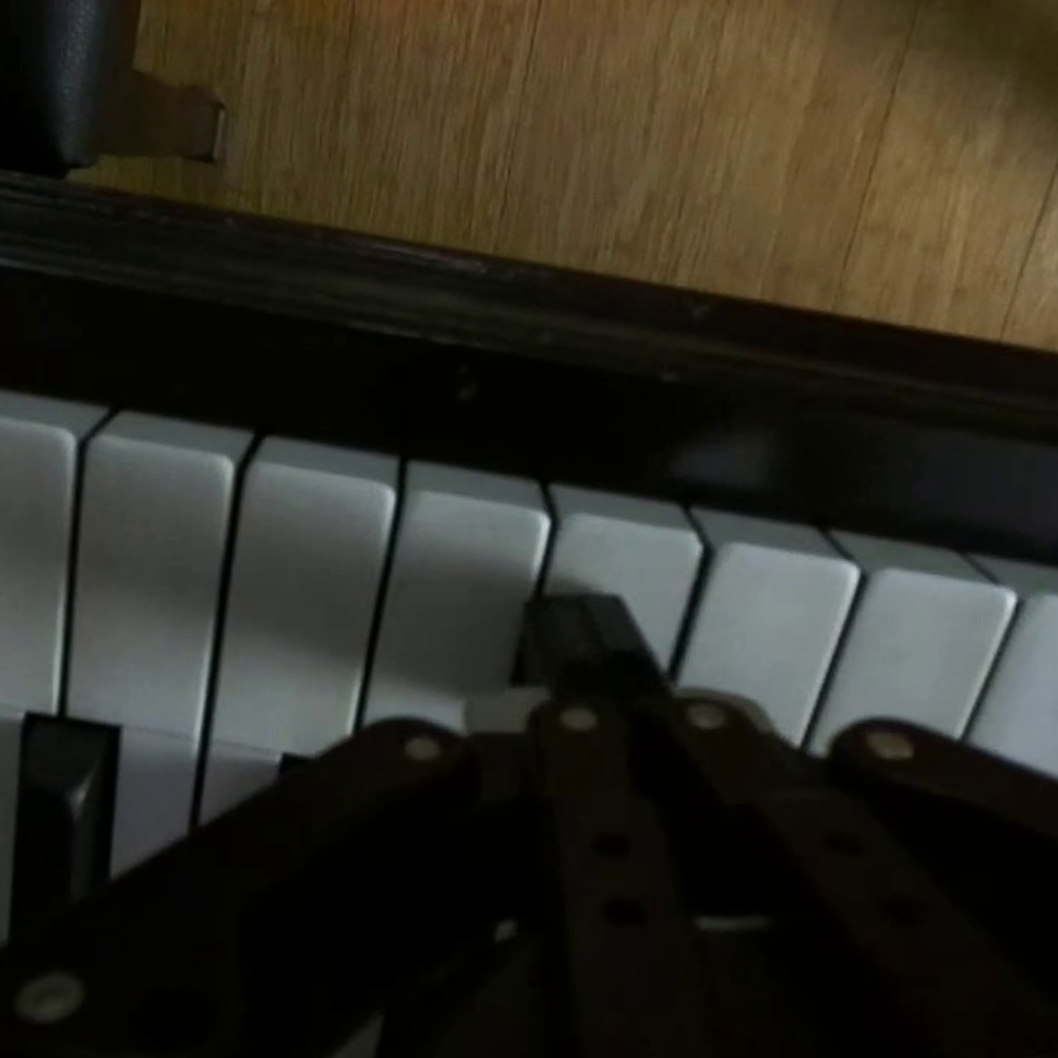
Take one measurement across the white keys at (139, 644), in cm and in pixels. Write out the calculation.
Physical span ≈ 2.2 cm
Opposite edges: (73, 634), (211, 656)
Span in the image = √((211 − 73)² + (656 − 634)²) = 140 px
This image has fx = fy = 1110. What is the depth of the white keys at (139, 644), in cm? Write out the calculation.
Depth = focal length × physical span / span in the image = 1110 × 2.2 / 140 = 17.4 cm
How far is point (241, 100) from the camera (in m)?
0.825
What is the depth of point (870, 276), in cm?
85.2
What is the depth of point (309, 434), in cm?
17.8
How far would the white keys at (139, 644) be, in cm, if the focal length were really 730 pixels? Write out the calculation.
Depth = focal length × physical span / span in the image = 730 × 2.2 / 140 = 11.5 cm
